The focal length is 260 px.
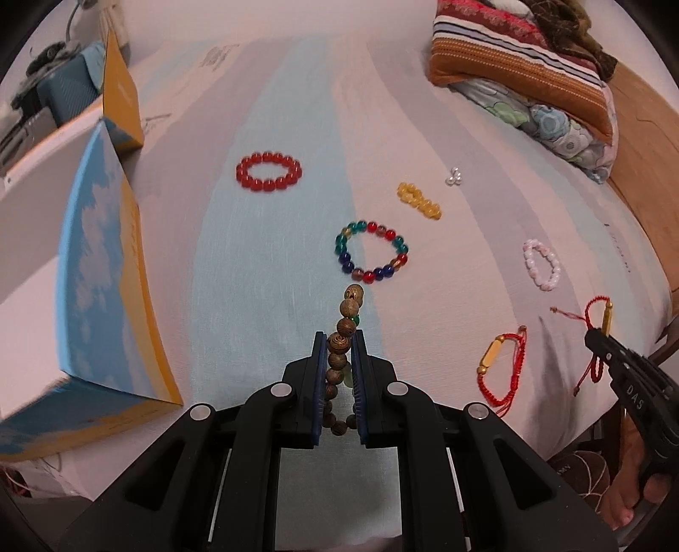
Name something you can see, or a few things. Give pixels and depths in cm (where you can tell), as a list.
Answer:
- brown wooden bead bracelet (344,331)
- red bead bracelet (269,170)
- yellow bead bracelet (419,200)
- floral pillow (521,71)
- striped bed sheet (263,263): 21.5 cm
- multicolour bead bracelet (373,252)

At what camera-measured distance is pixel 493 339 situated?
0.20m

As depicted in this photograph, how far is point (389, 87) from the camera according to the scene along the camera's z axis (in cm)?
52.7

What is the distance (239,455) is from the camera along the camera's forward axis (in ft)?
0.16

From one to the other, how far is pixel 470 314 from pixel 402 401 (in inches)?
7.04

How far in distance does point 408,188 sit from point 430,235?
0.07 metres

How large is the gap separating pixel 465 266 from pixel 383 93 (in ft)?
1.61

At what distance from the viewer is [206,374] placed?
0.541ft

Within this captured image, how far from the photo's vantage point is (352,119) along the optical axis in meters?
0.38

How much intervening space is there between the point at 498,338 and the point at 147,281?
324 mm

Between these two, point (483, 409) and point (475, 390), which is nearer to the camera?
point (483, 409)

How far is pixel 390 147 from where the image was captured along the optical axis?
1.120ft

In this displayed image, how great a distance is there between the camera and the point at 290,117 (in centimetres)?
36.4

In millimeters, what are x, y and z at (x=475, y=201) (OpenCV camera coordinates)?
(182, -103, 301)

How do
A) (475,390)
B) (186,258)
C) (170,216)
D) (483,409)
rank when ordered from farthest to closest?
(170,216)
(186,258)
(475,390)
(483,409)

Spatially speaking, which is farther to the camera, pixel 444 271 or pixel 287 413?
pixel 444 271

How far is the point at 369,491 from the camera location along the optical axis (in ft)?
0.45

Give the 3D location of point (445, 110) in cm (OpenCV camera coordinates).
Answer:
(26.7, -41.6, 50.6)
